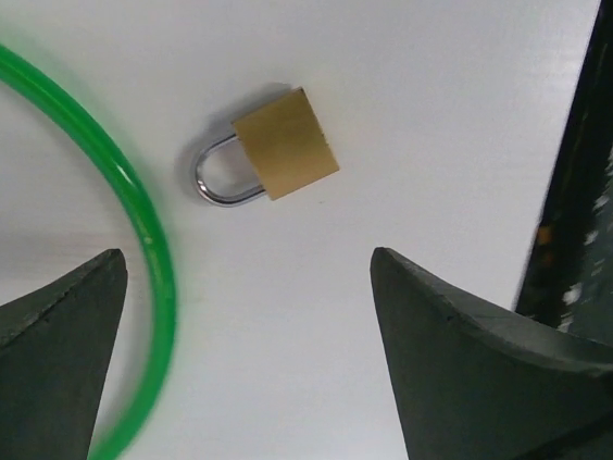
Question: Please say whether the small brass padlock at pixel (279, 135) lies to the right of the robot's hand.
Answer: yes

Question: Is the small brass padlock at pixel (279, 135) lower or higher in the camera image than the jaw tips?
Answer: The small brass padlock at pixel (279, 135) is higher in the camera image.

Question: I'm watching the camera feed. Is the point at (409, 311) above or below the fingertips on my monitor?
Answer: The point at (409, 311) appears below the fingertips in the image.

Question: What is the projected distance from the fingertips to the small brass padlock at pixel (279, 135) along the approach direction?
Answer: I'd say 5.3 cm.

